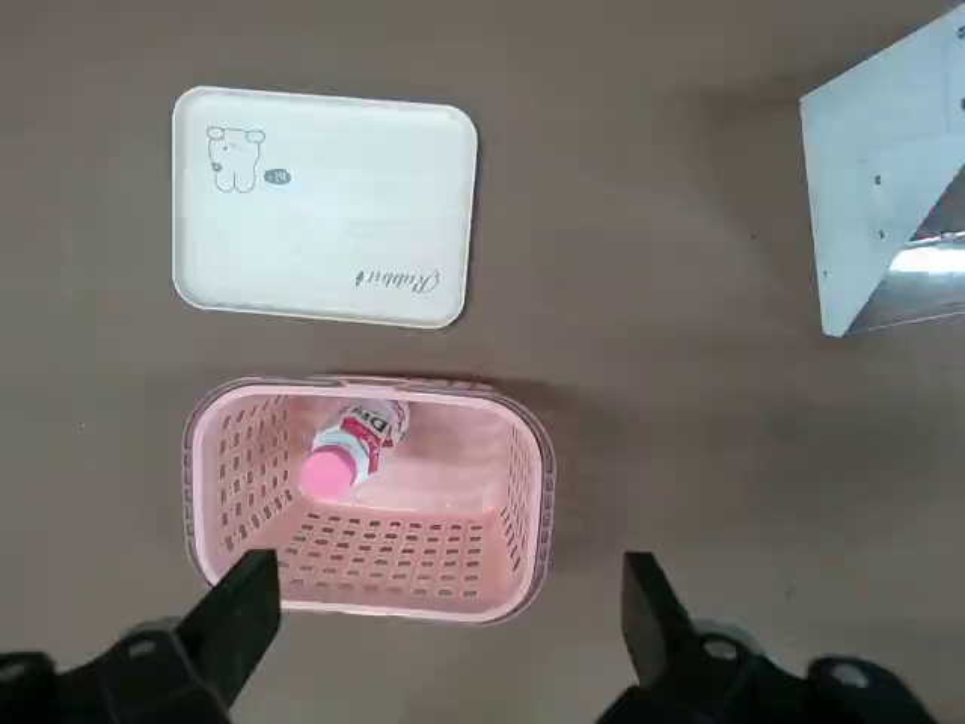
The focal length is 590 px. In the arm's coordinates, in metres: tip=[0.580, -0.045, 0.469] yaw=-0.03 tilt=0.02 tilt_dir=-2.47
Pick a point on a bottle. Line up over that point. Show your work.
Bottle: at (347, 453)
Spot straight below the gripper: (491, 356)
Gap right in the image ~ -0.106 m
Gap up in the image ~ -0.052 m
Image right, in the arm's axes = (cos(yaw), sin(yaw)) = (cos(-0.03), sin(-0.03)) = (1.000, -0.030)
Image up, in the arm's axes = (-sin(yaw), cos(yaw)) = (0.030, 1.000)
Move = gap right * image right + gap up * image up = -0.106 * (1.000, -0.030) + (-0.052) * (0.030, 1.000) = (-0.108, -0.049) m
New position = tip + move = (0.580, -0.045) + (-0.108, -0.049) = (0.472, -0.094) m
Distance to move = sqrt((-0.108)**2 + (-0.049)**2) = 0.119 m
Lined up to begin with (within 0.02 m)? 0.119 >= 0.02, so no
